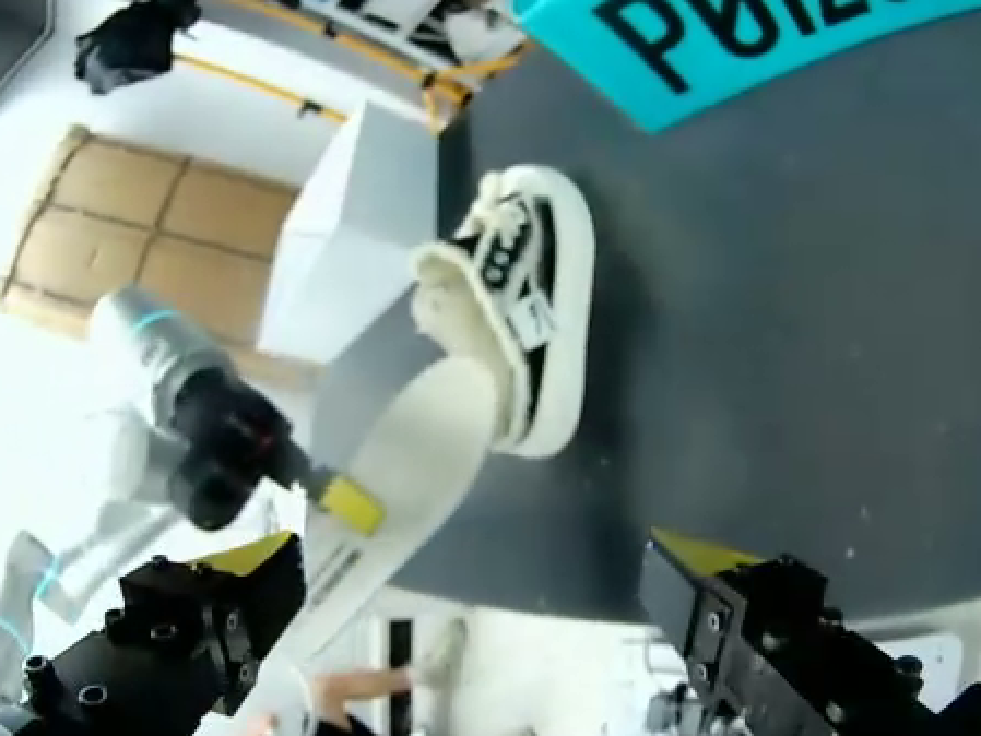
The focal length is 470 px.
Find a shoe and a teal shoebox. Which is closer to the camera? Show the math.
Shoe: at (521, 258), depth ≈ 33.4 cm
Teal shoebox: at (665, 29), depth ≈ 22.7 cm
Comparison: 22.7 < 33.4
Answer: teal shoebox
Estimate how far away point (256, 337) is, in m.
1.452
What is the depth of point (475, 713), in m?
1.298
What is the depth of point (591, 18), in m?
0.232
